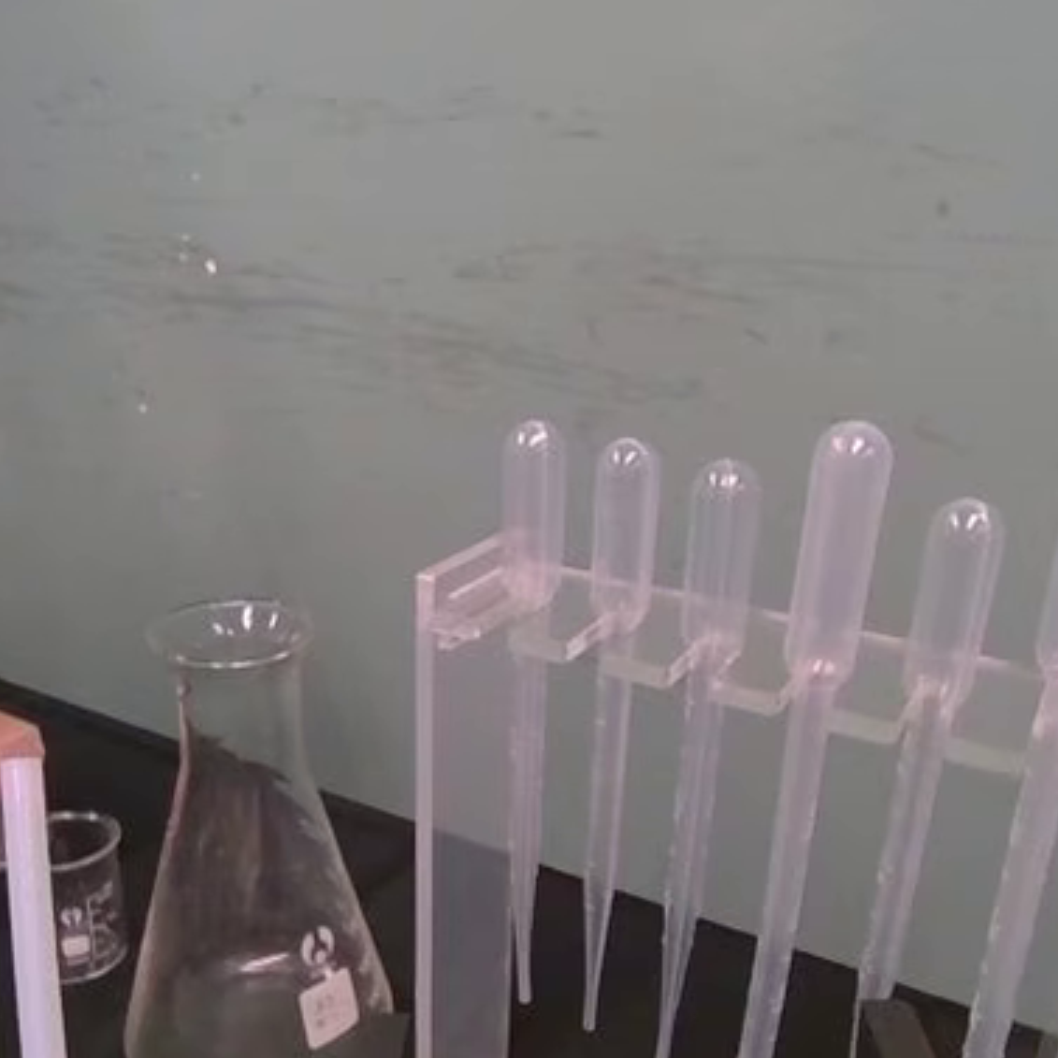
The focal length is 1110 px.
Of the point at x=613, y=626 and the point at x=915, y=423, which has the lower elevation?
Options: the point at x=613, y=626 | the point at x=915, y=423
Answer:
the point at x=915, y=423
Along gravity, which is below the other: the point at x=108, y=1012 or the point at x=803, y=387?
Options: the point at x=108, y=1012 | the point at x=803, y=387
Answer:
the point at x=108, y=1012
